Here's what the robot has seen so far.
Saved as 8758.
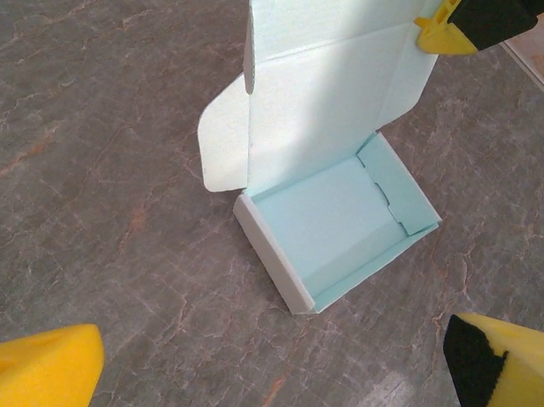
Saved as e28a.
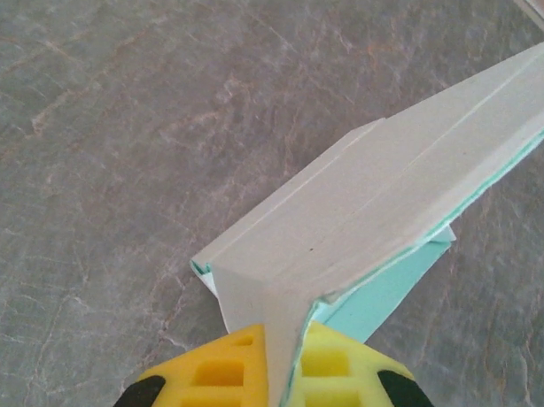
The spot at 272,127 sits 28.3 centimetres from the camera.
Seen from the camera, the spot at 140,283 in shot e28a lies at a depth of 23.1 centimetres.
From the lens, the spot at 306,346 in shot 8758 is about 27.9 centimetres away.
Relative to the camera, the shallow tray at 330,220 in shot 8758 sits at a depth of 32.4 centimetres.
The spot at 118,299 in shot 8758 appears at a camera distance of 25.4 centimetres.
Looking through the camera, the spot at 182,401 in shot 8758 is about 24.2 centimetres away.
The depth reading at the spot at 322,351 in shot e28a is 7.2 centimetres.
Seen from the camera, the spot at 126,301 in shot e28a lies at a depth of 22.6 centimetres.
